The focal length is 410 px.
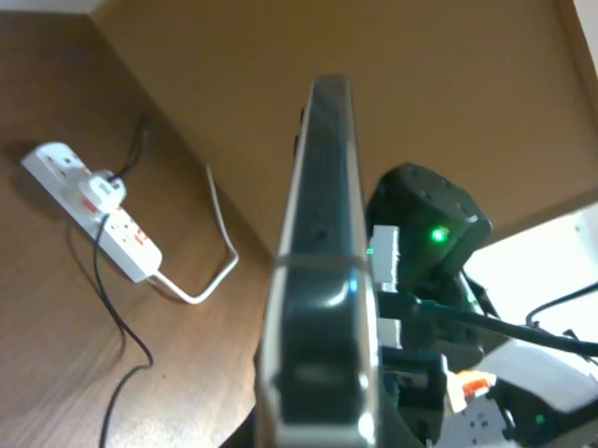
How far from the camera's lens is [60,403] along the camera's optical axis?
1.352 feet

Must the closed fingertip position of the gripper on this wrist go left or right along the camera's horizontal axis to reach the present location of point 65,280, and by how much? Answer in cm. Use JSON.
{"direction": "left", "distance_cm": 27.3}

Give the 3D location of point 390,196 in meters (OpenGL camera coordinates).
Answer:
(0.057, 0.017, -0.247)

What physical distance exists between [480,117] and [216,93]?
1.803ft

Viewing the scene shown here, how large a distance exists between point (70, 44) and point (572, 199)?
1.02 meters

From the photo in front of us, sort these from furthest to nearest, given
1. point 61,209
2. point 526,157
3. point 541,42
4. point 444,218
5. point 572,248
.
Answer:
point 572,248
point 526,157
point 541,42
point 61,209
point 444,218

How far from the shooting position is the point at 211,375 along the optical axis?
615 millimetres

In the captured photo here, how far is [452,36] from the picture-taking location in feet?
2.43

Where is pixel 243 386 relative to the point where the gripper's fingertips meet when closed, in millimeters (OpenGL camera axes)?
(-96, -230, -570)

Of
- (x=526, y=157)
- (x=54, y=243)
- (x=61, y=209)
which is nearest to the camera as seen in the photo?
(x=54, y=243)

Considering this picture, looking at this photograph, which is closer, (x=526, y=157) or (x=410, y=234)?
(x=410, y=234)

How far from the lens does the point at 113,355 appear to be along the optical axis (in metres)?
0.49

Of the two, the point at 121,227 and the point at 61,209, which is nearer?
the point at 61,209

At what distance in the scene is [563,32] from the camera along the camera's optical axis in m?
0.70

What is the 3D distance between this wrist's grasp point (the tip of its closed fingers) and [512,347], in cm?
28.0

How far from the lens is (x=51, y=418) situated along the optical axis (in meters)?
0.40

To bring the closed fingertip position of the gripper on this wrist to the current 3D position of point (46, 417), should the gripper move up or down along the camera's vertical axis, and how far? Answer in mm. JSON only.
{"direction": "down", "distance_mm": 147}

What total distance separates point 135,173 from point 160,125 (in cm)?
19.5

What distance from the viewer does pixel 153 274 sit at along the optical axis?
598 mm

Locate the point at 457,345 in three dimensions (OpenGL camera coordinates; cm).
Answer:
(10.9, -8.3, -26.8)

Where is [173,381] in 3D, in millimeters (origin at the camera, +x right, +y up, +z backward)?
(-164, -208, -548)

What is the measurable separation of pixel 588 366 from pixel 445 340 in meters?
0.21

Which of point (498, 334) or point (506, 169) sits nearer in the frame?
point (498, 334)

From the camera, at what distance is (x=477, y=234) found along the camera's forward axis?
0.803 feet

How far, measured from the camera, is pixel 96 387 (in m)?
0.45

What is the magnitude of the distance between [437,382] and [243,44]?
0.78 m

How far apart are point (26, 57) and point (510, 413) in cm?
79.7
